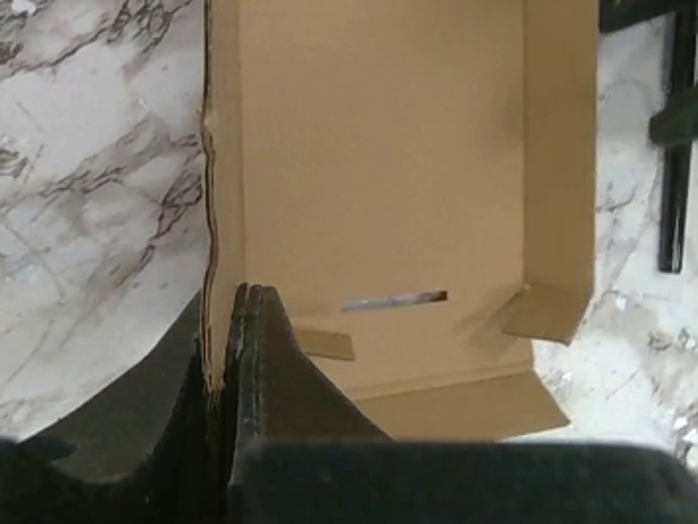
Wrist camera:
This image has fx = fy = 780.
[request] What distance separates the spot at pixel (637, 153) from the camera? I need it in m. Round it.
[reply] about 0.38 meters
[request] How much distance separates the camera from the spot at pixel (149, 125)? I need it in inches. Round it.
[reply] about 11 inches
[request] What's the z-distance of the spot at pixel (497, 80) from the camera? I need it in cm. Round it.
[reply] about 32 centimeters
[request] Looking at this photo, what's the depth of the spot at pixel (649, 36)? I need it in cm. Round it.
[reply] about 38 centimeters
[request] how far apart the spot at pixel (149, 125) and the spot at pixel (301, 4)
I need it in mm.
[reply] about 73 millimeters
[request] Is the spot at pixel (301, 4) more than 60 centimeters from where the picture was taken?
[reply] no
